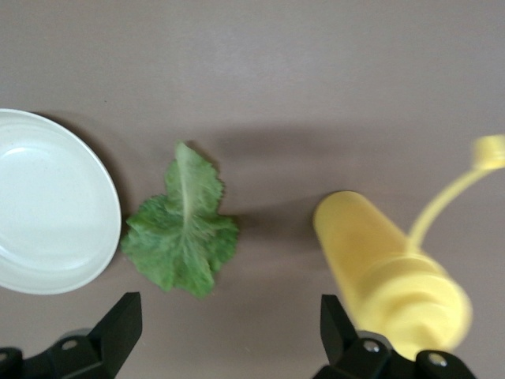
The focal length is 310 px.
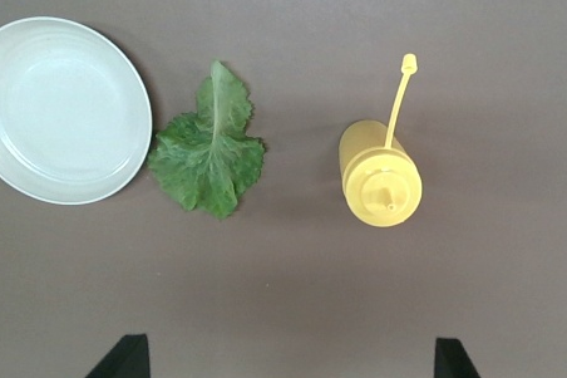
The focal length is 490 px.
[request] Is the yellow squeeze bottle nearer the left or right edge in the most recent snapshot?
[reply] right
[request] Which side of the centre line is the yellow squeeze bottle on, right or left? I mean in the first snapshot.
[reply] right
